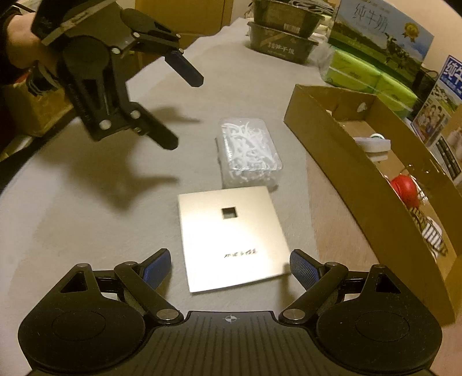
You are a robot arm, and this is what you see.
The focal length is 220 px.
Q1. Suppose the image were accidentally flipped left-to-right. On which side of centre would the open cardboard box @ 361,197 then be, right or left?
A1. Left.

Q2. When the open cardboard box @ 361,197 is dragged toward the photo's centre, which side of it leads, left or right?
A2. Left.

